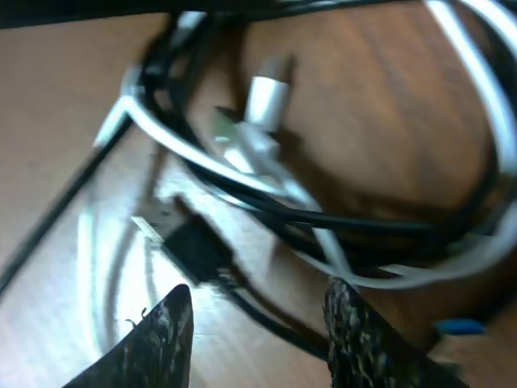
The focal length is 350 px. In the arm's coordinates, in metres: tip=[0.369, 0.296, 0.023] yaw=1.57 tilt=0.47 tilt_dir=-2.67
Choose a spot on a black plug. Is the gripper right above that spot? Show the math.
Black plug: pixel (196, 248)
Going straight down, the gripper lands at: (270, 290)
Gap right in the picture ≈ -0.024 m
Gap up in the picture ≈ 0.015 m
Picture right, in the arm's axes = (cos(yaw), sin(yaw)) = (cos(1.57), sin(1.57)) = (0.001, 1.000)
Picture up, in the arm's axes = (-sin(yaw), cos(yaw)) = (-1.000, 0.001)
Move = gap right * picture right + gap up * picture up = -0.024 * (0.001, 1.000) + 0.015 * (-1.000, 0.001) = (-0.015, -0.024) m
New position = tip + move = (0.369, 0.296) + (-0.015, -0.024) = (0.354, 0.272) m
Length of the move = sqrt((-0.015)^2 + (-0.024)^2) = 0.028 m
Lined up (within 0.02 m)? 0.028 >= 0.02, so no
